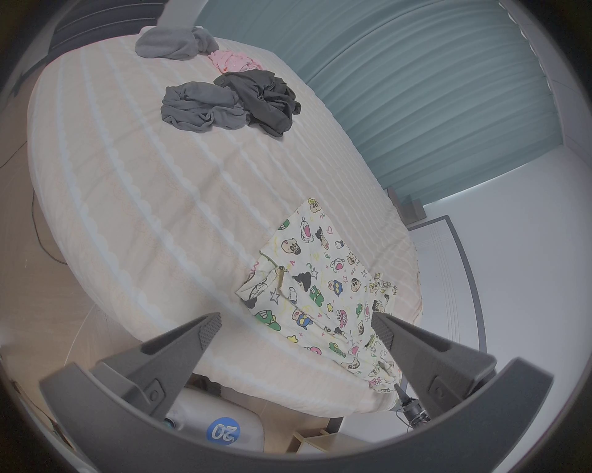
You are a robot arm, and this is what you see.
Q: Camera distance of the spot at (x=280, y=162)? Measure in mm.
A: ~399 mm
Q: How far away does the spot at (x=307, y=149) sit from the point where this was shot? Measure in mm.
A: ~527 mm
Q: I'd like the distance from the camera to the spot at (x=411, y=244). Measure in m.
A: ~0.899 m
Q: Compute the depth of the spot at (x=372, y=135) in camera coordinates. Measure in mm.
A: ~1242 mm
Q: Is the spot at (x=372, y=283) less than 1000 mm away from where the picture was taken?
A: Yep
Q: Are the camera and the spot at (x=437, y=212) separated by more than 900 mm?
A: Yep
